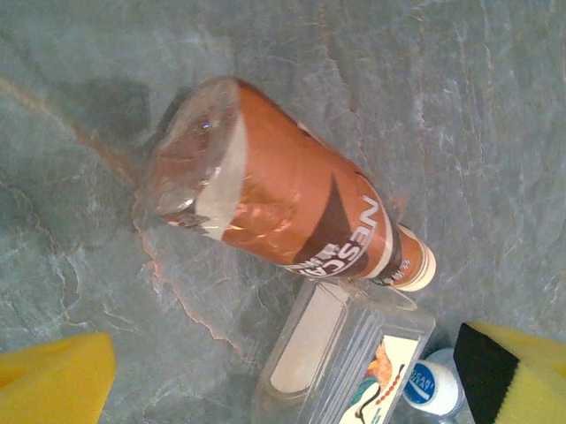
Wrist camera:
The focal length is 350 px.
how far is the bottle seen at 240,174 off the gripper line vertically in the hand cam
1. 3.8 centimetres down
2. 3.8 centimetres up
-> 2
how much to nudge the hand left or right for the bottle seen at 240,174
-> 1.3 centimetres to the left
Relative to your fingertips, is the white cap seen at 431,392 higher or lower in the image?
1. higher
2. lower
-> 2
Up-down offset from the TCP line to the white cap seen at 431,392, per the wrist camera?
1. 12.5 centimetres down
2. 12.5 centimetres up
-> 1
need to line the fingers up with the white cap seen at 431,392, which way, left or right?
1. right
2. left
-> 1
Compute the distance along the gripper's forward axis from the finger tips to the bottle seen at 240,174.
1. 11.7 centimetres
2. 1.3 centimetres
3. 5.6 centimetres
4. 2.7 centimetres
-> 4
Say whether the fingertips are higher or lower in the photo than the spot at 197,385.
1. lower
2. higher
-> 2
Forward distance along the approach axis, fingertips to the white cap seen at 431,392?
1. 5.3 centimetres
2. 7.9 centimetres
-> 2
